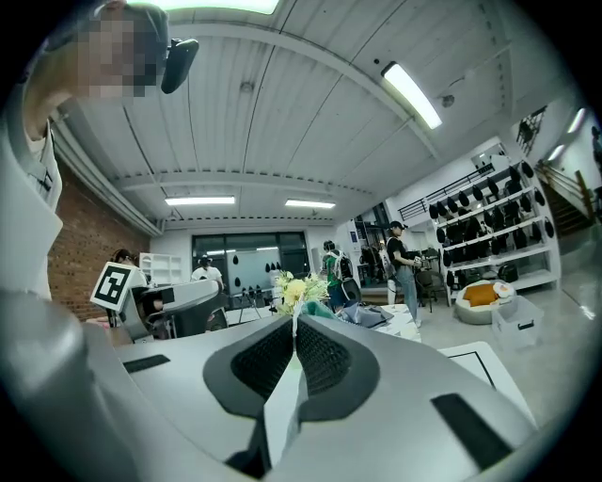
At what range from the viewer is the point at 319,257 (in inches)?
158.67

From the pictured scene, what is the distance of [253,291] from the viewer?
3.627 meters

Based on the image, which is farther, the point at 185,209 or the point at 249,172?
the point at 185,209

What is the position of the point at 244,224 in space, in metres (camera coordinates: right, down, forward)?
(-1.458, -0.556, 3.756)

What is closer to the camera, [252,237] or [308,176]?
[308,176]

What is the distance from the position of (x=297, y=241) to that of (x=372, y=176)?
292.3 centimetres

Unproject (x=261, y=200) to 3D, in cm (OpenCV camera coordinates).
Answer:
(-82.2, -100.0, 311.3)

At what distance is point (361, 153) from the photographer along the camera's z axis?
6.751ft

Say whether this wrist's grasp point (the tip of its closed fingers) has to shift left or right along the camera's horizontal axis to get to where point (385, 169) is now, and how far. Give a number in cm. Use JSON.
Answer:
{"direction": "right", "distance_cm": 185.8}

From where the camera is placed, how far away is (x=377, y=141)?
178.0 centimetres

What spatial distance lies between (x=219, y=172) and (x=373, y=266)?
5.240 m

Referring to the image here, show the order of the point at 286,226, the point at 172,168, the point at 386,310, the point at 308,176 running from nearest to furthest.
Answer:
the point at 386,310 < the point at 172,168 < the point at 308,176 < the point at 286,226

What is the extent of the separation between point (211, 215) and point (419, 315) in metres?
4.897

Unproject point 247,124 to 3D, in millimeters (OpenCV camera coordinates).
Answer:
(-584, -1429, 1343)

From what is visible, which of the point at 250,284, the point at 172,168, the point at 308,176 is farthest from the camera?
the point at 250,284

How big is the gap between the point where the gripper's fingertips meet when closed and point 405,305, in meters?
1.333

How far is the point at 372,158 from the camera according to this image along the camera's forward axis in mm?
2169

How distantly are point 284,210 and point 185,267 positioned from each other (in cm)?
292.3

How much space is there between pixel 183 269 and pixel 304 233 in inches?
141.84

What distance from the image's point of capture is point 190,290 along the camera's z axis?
0.147 m

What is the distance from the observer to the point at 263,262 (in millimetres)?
4072

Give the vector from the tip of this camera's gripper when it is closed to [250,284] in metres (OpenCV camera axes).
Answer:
(-1.267, 1.051, 3.623)

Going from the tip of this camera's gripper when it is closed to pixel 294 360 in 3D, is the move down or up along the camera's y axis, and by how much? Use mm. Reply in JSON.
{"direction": "down", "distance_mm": 332}

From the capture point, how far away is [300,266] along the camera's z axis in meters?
4.469

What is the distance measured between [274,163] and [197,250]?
302.8 centimetres

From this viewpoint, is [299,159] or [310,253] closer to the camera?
[299,159]

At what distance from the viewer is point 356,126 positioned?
5.007 feet
